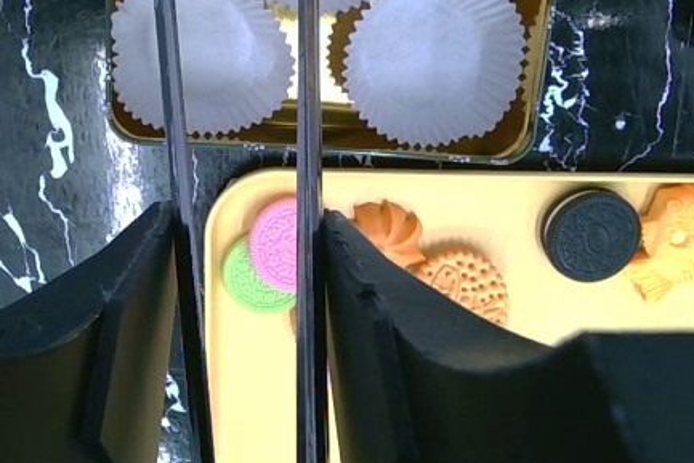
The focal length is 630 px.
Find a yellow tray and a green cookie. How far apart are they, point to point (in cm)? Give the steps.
Yellow tray: pixel (489, 210), depth ≈ 30.7 cm
Green cookie: pixel (244, 282), depth ≈ 30.5 cm
Gap across the image ≈ 12.5 cm
Depth gap = 30.7 - 30.5 = 0.2 cm
Distance = √(gap across the image² + depth gap²) = √(12.5² + 0.2²) = 12.5 cm
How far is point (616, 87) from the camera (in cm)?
29.5
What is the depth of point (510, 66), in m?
0.259
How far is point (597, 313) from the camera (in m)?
0.321
